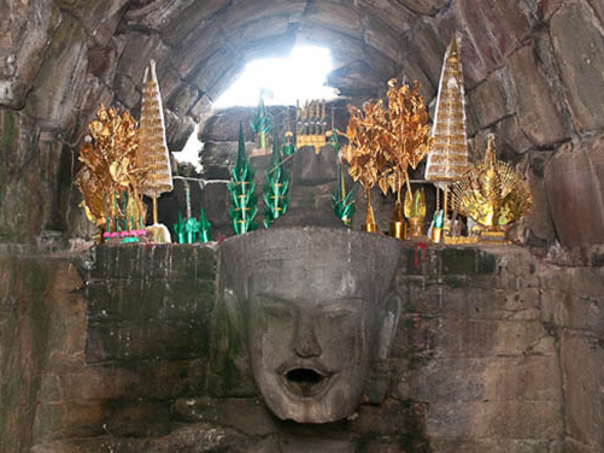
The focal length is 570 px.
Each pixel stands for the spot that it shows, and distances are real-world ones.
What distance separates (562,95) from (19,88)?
116 inches

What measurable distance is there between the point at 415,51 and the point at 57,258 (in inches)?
133

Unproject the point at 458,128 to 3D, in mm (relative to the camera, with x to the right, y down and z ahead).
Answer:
(1086, -680, 3910)

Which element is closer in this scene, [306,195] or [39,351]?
[39,351]

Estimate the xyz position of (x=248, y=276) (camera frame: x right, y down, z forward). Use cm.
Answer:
(-27, 25, 285)

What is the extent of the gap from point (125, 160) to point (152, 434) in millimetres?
1667

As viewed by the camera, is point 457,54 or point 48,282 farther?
point 457,54

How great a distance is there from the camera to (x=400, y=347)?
3200 millimetres

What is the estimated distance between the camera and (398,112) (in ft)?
12.8

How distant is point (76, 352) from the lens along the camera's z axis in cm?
321

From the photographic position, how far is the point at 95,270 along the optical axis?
326 cm

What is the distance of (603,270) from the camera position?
2901mm

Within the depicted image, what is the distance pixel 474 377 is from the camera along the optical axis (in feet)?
10.4

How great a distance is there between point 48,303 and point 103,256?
403 millimetres

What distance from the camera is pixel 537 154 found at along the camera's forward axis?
11.7ft

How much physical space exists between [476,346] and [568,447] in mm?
737

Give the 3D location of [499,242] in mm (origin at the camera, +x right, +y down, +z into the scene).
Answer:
(1234, 102, 3513)

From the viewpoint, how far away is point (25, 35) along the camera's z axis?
2878 mm

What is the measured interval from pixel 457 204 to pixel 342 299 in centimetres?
148

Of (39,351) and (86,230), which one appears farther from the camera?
(86,230)

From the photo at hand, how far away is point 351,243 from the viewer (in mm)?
2755
